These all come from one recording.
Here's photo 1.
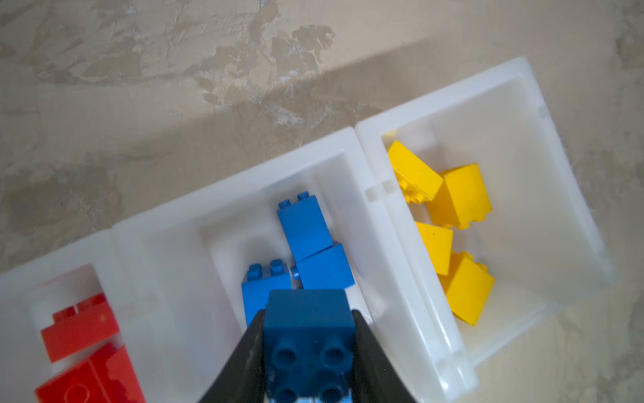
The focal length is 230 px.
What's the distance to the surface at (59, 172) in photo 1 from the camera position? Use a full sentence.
The surface at (59, 172) in photo 1 has a depth from the camera of 0.165 metres.
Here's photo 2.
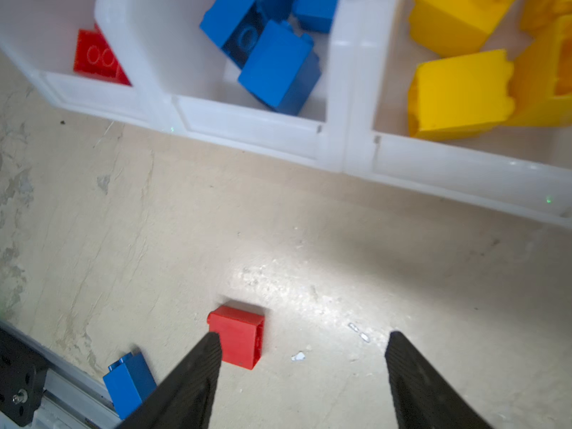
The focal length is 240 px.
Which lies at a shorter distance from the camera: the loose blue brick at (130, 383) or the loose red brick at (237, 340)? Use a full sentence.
Comparing how far the loose blue brick at (130, 383) and the loose red brick at (237, 340) are from the camera, the nearer is the loose red brick.
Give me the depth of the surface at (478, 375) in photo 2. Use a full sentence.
Along the camera's viewing axis, the surface at (478, 375) in photo 2 is 0.143 metres out.
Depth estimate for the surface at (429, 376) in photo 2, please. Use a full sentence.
From where the picture was taken, the surface at (429, 376) in photo 2 is about 0.068 metres away.
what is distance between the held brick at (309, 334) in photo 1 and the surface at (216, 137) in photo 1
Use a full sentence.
The distance separating the held brick at (309, 334) in photo 1 and the surface at (216, 137) in photo 1 is roughly 0.158 metres.
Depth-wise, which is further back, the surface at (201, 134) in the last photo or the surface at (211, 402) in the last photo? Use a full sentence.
Looking at the surface at (201, 134) in the last photo and the surface at (211, 402) in the last photo, the one further back is the surface at (201, 134) in the last photo.
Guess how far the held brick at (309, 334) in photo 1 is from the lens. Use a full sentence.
The camera's distance to the held brick at (309, 334) in photo 1 comes out to 0.076 metres.
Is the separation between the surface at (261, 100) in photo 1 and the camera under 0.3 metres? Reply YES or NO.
YES
